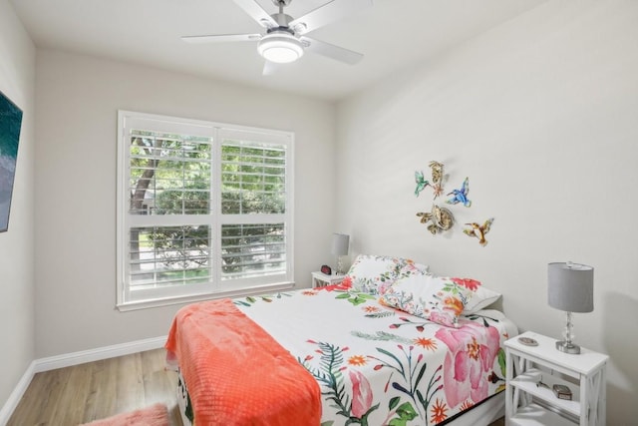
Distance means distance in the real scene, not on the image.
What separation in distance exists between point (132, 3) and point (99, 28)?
1.67 feet

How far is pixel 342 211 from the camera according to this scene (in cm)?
415

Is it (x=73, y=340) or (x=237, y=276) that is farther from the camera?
(x=237, y=276)

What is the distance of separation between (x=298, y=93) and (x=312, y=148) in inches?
25.7

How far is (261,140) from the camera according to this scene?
12.3 ft

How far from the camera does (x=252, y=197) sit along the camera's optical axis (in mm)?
3707

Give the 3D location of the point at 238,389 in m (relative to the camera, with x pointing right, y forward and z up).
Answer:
(-0.33, 1.38, -0.73)

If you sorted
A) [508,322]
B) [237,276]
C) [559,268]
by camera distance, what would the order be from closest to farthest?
[559,268] → [508,322] → [237,276]

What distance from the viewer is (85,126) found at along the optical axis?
2934mm

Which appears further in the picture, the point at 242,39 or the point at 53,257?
the point at 53,257

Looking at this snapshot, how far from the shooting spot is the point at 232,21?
2369mm

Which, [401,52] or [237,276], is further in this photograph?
[237,276]

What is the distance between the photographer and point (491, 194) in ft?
8.27

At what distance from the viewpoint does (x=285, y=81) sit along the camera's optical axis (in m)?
3.52

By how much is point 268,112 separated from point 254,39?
1816mm

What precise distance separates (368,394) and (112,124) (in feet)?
9.99

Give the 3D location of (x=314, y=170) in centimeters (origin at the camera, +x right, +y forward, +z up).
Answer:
(-6, 413, 53)

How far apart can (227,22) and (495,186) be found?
7.48 feet

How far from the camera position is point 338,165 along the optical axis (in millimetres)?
4219

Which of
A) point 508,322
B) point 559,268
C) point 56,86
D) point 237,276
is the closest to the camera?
point 559,268

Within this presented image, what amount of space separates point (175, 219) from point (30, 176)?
1144 mm

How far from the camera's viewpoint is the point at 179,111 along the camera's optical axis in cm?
331

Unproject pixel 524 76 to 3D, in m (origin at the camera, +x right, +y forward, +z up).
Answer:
(1.42, 2.32, 0.94)
